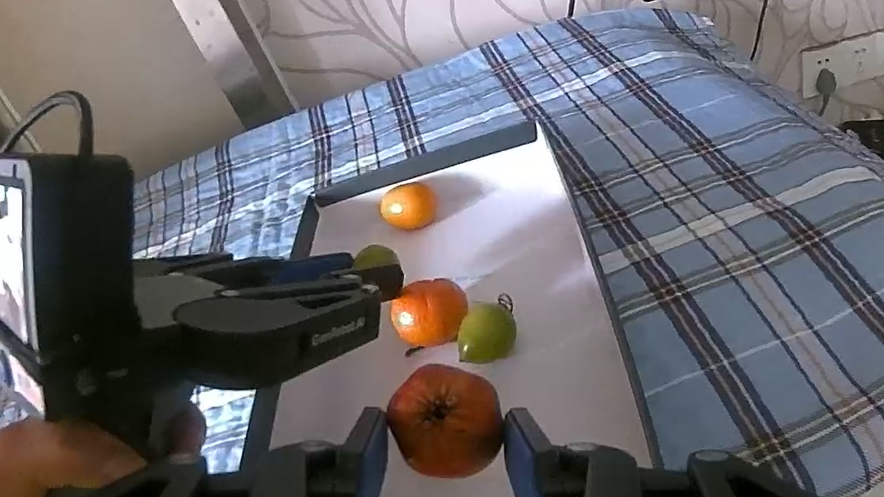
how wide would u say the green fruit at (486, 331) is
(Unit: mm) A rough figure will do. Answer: 29 mm
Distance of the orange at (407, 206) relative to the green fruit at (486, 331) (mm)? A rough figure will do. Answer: 137 mm
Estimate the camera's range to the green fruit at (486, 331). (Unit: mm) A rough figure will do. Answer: 282 mm
